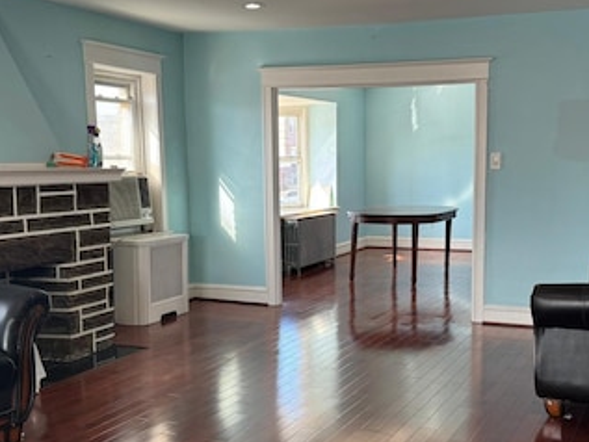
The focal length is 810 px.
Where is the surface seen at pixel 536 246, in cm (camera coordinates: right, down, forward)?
(185, 20, 615)

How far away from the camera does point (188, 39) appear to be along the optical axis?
714 centimetres

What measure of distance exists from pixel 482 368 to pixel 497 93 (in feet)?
7.53

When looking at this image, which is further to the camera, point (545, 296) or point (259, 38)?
point (259, 38)

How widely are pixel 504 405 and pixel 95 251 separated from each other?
2912 millimetres

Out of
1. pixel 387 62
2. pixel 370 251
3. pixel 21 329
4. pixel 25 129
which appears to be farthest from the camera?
pixel 370 251

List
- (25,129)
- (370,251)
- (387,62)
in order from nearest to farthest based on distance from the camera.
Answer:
(25,129)
(387,62)
(370,251)

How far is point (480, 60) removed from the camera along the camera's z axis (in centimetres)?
620

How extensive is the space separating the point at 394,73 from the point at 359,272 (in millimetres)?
3162

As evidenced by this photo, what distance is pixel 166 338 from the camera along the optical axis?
231 inches

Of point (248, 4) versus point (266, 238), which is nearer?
point (248, 4)

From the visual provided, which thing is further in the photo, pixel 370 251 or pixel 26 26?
pixel 370 251

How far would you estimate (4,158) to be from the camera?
5011mm

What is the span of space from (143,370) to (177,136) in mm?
2738

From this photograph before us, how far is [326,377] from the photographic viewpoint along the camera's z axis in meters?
4.73

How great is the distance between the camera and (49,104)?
573 centimetres

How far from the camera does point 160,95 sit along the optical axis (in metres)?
6.91

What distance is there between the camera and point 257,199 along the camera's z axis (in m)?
7.04

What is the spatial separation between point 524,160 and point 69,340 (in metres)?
3.55

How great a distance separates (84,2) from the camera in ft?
18.6

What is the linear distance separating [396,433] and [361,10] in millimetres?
3300

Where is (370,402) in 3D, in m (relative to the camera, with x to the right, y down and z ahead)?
(0.41, 0.97, 4.24)

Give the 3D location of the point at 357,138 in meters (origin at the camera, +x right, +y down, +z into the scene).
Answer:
(0.85, -1.10, 10.93)
